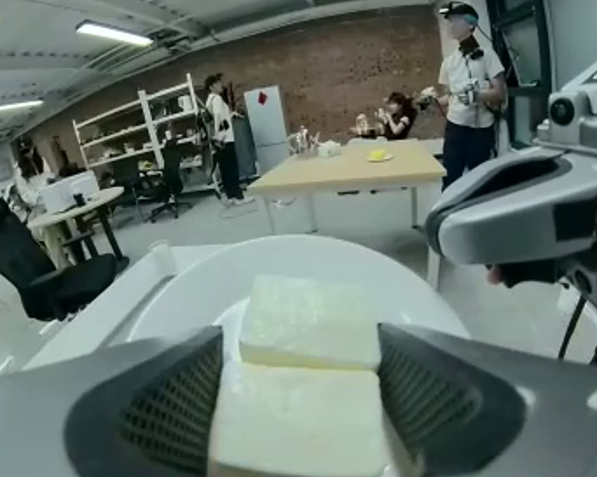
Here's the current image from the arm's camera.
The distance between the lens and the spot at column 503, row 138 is 1.45m.
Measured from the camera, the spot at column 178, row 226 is 3.14m away.
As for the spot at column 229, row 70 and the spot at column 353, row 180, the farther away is the spot at column 229, row 70.
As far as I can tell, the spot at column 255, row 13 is 3.14m from the camera.
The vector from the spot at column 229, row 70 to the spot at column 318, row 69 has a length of 1.46m.
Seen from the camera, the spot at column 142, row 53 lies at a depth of 3.09m.
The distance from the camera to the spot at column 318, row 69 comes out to 3.51m.
